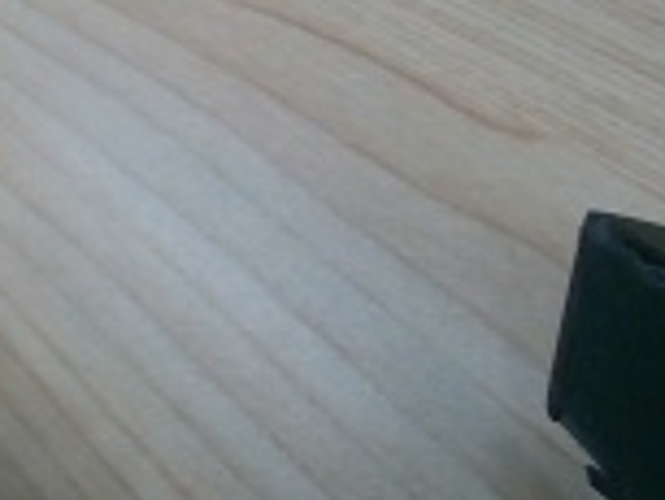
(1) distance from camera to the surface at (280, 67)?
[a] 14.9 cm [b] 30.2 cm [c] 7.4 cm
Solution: a
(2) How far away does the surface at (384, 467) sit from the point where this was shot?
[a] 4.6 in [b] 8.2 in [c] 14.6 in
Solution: a
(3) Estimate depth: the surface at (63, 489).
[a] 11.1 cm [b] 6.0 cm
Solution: a
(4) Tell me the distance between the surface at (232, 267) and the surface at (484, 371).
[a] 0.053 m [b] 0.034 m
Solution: b
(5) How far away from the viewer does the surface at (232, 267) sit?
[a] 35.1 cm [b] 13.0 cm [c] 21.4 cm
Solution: b
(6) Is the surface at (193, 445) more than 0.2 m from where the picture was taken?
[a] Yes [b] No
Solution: b
